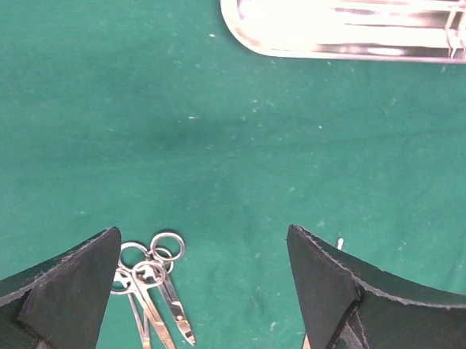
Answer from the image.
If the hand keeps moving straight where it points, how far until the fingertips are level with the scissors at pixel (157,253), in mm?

roughly 44 millimeters

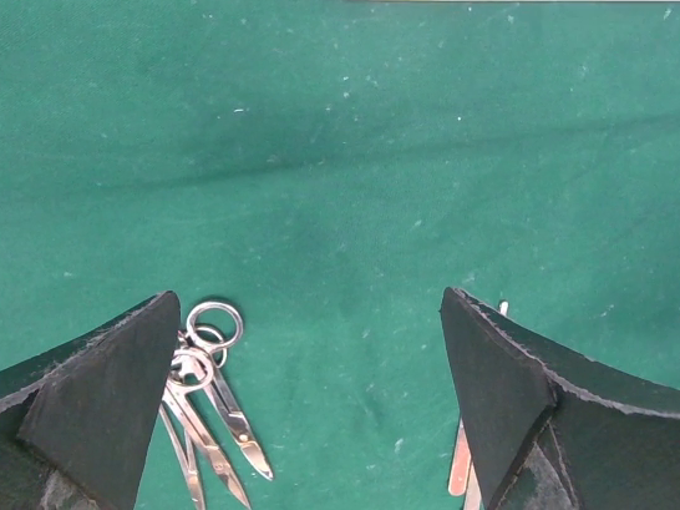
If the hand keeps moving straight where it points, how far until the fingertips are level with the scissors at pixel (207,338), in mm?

roughly 37 millimeters

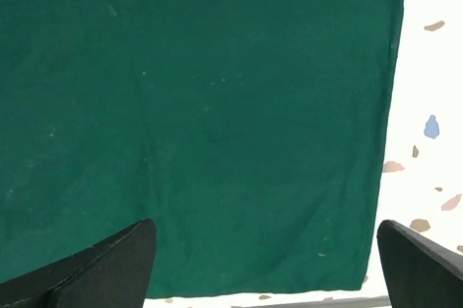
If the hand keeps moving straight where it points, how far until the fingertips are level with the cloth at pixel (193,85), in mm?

roughly 146 millimeters

